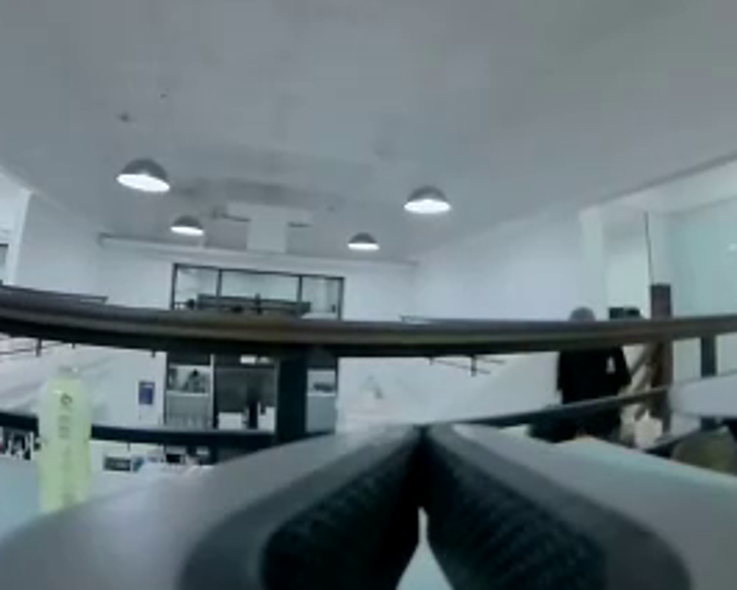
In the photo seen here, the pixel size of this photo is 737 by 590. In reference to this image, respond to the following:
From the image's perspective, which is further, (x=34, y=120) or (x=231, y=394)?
(x=231, y=394)

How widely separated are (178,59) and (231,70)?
23.42 inches

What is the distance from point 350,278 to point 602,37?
18.323 feet

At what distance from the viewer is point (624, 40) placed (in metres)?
3.175

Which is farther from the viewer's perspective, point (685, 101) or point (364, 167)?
point (364, 167)

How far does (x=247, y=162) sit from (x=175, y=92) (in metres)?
1.972

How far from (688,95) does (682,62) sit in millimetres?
319

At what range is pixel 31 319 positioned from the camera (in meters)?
0.681

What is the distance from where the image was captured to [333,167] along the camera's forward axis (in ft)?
21.431

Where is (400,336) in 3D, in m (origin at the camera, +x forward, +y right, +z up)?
(0.869, 0.065, -0.087)

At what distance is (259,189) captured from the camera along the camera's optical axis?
7287 mm

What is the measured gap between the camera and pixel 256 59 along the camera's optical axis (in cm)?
399.7

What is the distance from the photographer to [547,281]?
17.109 feet

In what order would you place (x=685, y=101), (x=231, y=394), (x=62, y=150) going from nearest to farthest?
(x=685, y=101), (x=62, y=150), (x=231, y=394)

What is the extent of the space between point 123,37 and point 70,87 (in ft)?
4.119

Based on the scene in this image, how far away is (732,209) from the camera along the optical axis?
3919 millimetres

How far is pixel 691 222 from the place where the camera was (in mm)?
4467

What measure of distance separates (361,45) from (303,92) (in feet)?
3.671

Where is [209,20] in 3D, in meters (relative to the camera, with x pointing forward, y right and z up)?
(3.384, -1.604, 2.567)

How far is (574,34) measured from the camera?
10.560 ft

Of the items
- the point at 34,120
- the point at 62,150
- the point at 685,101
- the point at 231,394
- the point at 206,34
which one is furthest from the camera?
the point at 231,394

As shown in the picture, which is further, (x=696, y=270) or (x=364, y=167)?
(x=364, y=167)

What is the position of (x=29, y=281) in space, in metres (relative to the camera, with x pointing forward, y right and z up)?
(5.028, -4.661, 0.027)
